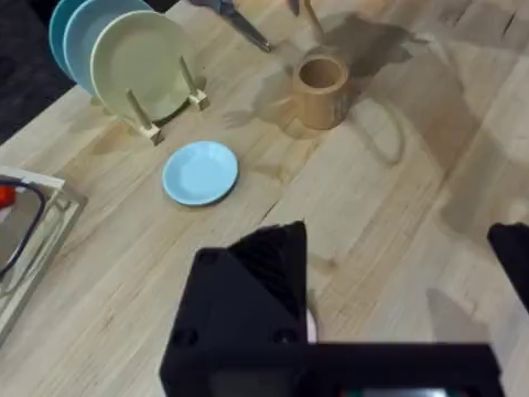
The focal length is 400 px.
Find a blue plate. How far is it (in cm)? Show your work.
Location: (202, 173)
Endpoints: (162, 174), (238, 174)
Apparent size = 238 - 162 = 76 px
Actual size ~ 8.1 cm
Depth = focal length * actual size / apparent size = 400 * 8.1 / 76 = 42.6 cm
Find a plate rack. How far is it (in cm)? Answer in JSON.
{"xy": [149, 129], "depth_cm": 44.5}
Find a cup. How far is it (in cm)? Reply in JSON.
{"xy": [321, 90], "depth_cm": 40.7}
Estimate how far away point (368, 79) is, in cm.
49.1
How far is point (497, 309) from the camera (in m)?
0.351
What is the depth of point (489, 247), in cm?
37.8
